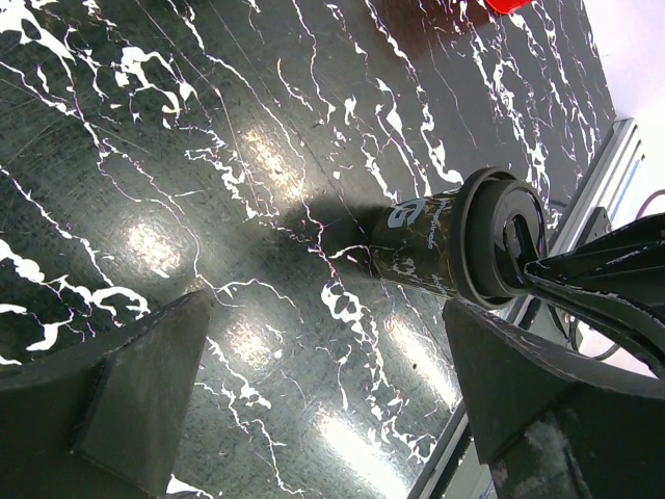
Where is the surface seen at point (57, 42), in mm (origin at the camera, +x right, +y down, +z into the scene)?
(-139, -106, 201)

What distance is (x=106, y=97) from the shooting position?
214mm

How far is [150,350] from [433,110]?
0.341 m

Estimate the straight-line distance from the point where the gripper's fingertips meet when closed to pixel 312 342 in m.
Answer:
0.153

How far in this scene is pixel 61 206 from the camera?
20.3cm

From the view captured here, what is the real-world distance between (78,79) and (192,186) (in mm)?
77

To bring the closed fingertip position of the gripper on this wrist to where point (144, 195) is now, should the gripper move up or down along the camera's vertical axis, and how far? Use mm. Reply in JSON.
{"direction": "up", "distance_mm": 51}

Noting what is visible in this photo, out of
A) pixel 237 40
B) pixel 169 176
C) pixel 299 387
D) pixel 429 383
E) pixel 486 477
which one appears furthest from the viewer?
pixel 429 383

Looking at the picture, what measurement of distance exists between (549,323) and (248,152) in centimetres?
42.9

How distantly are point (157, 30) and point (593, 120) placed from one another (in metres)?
0.595

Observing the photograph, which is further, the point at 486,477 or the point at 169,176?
the point at 169,176

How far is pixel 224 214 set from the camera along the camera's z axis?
0.254 m

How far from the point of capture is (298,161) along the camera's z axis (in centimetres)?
28.5

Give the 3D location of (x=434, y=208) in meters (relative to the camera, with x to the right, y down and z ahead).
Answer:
(0.065, -0.029, 0.260)

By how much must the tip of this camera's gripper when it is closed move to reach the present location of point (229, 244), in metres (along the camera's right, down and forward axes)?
(-0.064, -0.025, 0.107)

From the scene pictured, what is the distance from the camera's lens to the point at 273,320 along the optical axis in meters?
0.276

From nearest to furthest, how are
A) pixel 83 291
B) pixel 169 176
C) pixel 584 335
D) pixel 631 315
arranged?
1. pixel 631 315
2. pixel 83 291
3. pixel 169 176
4. pixel 584 335

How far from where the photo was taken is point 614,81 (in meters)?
0.612

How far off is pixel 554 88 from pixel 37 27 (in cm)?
53.5

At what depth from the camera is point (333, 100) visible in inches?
11.92

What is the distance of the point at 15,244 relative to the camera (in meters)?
0.192

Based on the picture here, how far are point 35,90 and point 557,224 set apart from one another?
541 millimetres

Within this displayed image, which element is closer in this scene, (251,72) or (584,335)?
(251,72)

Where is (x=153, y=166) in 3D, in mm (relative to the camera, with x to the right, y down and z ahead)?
(-103, -49, 229)

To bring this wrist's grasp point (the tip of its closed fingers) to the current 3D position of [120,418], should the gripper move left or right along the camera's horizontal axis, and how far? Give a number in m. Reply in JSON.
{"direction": "left", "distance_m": 0.044}

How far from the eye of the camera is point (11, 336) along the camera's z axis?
0.628 feet
